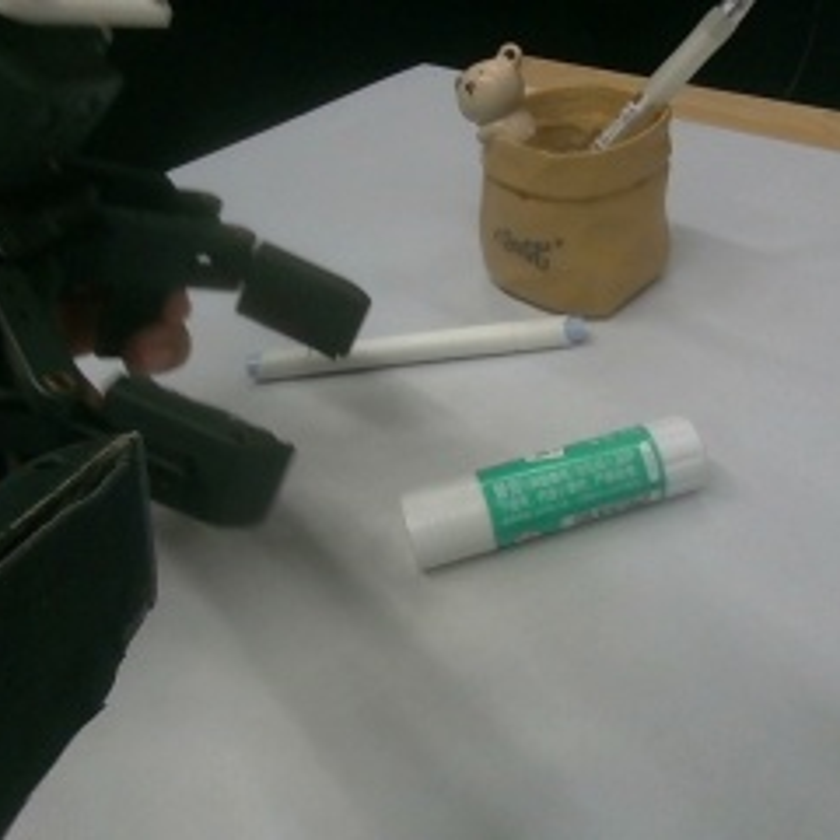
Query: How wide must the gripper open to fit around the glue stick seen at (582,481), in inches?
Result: 0.9 in
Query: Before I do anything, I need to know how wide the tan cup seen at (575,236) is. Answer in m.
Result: 0.074 m
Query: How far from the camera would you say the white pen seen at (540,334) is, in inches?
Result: 12.4 in
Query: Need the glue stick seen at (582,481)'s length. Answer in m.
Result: 0.093 m
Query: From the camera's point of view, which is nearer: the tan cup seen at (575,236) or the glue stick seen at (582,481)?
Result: The glue stick
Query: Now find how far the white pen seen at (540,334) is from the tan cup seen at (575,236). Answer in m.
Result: 0.042 m
